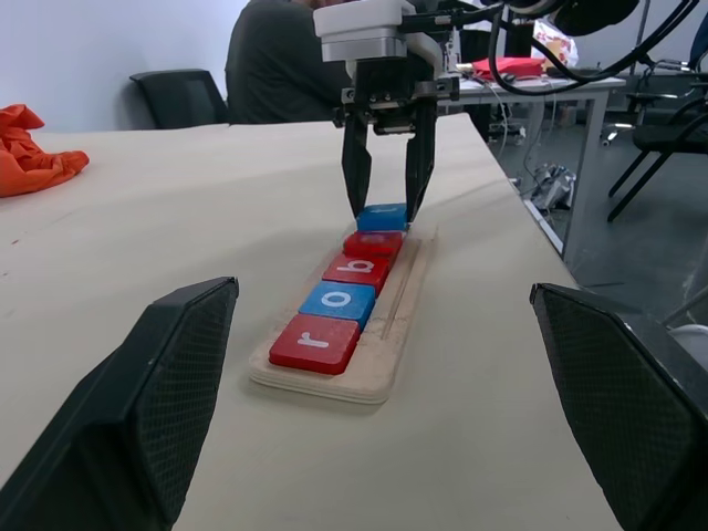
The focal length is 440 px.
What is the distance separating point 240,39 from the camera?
936 millimetres

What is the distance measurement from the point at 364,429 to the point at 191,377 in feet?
0.332

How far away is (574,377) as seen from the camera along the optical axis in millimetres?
83

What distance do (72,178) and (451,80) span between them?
48.3cm

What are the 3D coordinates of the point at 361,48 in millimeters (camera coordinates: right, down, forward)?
(3, -108, 213)

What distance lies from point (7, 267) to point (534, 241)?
36.8 centimetres

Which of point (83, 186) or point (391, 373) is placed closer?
point (391, 373)

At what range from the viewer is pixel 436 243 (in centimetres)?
29.8

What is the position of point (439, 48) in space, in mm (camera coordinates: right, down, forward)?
(48, -124, 243)

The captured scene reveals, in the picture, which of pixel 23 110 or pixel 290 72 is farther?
pixel 290 72

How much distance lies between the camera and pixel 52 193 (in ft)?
1.569

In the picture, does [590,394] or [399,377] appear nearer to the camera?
[590,394]

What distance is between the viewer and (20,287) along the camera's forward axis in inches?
10.80

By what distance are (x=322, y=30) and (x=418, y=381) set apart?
172 millimetres

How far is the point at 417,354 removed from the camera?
0.651 ft

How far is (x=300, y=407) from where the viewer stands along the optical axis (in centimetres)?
17.3

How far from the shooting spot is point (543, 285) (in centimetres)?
9.7

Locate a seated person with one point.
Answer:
(278, 66)
